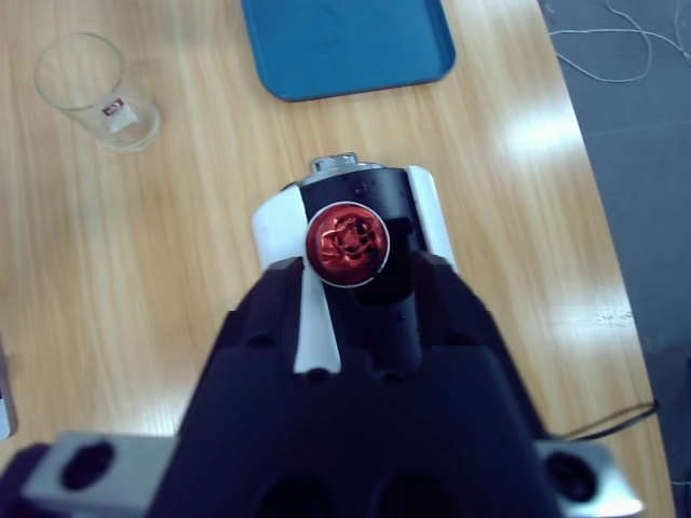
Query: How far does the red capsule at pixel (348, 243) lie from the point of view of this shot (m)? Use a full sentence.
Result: The red capsule at pixel (348, 243) is at a depth of 0.121 m.
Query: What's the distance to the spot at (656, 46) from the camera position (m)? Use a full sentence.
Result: The spot at (656, 46) has a depth from the camera of 1.473 m.
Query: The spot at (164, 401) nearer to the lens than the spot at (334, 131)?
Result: yes
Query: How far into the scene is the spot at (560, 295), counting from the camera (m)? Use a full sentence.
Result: The z-distance from the camera to the spot at (560, 295) is 0.395 m.
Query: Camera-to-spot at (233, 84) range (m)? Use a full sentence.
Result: The depth of the spot at (233, 84) is 0.361 m.
